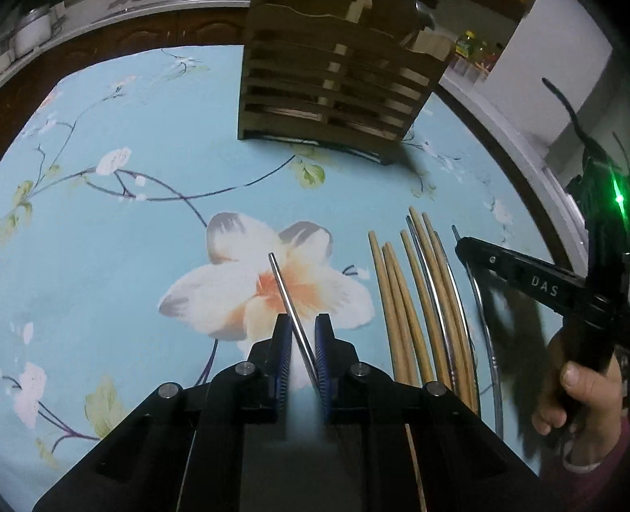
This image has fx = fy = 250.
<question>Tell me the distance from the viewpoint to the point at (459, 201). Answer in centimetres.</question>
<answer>24 centimetres</answer>
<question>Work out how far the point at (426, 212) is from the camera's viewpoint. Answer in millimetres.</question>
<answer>207 millimetres</answer>
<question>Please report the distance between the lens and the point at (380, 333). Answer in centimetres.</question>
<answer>14 centimetres</answer>
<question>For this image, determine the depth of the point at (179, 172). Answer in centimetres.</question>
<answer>15 centimetres</answer>
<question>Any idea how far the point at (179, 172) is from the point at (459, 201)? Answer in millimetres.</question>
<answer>266 millimetres</answer>
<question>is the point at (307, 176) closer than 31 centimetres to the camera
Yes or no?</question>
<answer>yes</answer>
